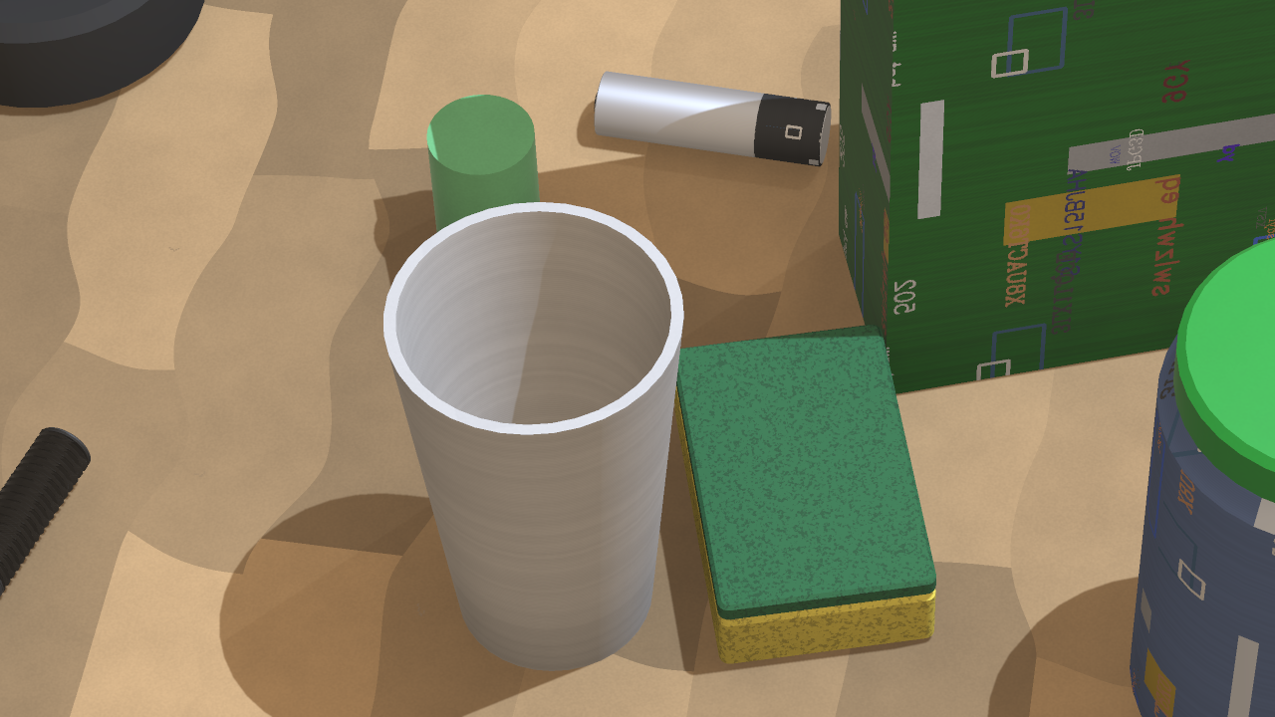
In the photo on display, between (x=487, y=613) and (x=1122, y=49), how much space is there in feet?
0.703

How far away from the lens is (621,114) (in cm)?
119.3

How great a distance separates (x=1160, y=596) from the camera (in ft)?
3.362

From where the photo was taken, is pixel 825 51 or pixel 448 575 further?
pixel 825 51

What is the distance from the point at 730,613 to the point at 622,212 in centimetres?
16.0

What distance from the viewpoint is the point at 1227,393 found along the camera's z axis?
3.179ft

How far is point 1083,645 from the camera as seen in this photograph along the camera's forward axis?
1.092m

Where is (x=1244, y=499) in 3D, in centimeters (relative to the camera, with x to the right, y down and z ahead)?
(13.9, 3.2, 97.1)

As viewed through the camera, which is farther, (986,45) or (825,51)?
(825,51)

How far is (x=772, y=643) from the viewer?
1085mm

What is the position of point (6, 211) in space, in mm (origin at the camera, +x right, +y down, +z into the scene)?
(-178, -41, 1197)

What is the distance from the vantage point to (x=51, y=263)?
1.184 metres

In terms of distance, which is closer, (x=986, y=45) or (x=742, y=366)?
(x=986, y=45)

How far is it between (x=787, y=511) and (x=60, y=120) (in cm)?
26.5

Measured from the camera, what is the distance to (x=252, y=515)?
1.127 metres

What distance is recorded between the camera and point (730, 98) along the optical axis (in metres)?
1.190
